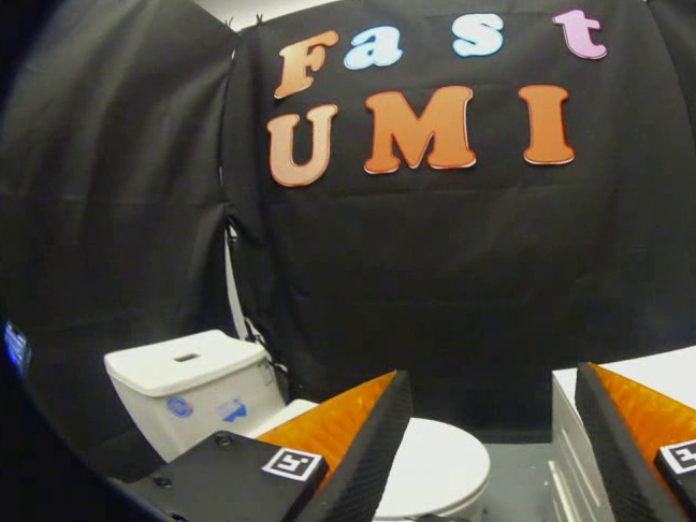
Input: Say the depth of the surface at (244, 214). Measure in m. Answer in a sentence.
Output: The scene depth at the surface at (244, 214) is 1.51 metres.
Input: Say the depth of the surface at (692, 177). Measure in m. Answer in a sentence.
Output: The scene depth at the surface at (692, 177) is 0.69 metres.
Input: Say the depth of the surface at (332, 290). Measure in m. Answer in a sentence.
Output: The scene depth at the surface at (332, 290) is 1.38 metres.
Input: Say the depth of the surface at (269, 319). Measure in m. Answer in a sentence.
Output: The scene depth at the surface at (269, 319) is 1.63 metres.
